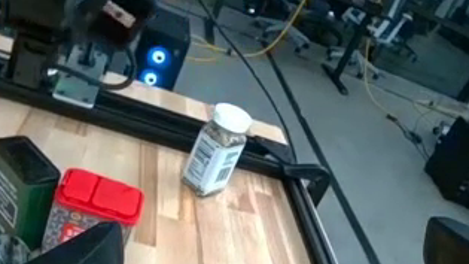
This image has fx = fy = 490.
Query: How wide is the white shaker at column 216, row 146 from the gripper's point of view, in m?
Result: 0.054 m wide.
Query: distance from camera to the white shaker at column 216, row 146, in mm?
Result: About 554 mm from the camera.
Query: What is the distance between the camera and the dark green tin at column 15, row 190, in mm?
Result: I'd say 370 mm.
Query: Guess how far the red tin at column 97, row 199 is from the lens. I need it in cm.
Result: It's about 37.2 cm away.
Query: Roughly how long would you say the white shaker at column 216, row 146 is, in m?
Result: 0.114 m, roughly.
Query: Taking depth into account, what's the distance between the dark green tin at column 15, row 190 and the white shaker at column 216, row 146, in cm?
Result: About 23.8 cm.
